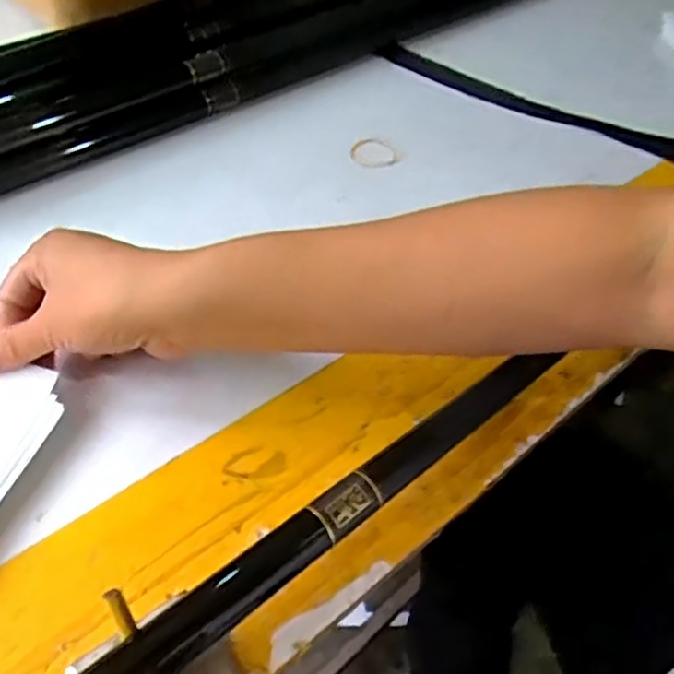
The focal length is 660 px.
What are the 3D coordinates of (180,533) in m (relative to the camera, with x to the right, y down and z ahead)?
(-0.075, 0.095, 0.314)

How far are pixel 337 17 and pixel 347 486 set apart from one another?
51.6cm

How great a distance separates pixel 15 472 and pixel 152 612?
0.319ft

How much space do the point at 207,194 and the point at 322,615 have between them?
12.36 inches

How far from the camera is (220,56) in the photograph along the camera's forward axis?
1.765 feet

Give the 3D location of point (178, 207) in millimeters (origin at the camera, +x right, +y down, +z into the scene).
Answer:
(-117, -95, 480)

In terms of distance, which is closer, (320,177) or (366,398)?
(366,398)

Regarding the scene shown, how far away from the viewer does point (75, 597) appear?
0.29 m

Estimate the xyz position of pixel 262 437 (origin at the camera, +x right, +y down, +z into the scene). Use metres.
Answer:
(-0.040, 0.054, 0.354)

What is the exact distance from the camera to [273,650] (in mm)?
285

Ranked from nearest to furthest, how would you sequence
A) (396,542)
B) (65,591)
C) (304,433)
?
1. (65,591)
2. (396,542)
3. (304,433)

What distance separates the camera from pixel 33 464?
0.33 m

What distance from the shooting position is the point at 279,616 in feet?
0.97

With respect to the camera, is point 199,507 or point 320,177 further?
point 320,177

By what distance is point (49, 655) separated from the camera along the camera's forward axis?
272mm

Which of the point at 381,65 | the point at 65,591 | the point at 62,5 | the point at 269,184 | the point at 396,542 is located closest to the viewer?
the point at 65,591

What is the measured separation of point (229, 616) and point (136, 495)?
8.4 centimetres

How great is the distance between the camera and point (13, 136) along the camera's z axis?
1.493ft

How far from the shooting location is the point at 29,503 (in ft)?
1.03

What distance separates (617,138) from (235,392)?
413 mm

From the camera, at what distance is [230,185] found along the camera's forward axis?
19.36 inches

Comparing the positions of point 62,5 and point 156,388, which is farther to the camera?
point 62,5

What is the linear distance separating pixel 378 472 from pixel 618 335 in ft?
0.42
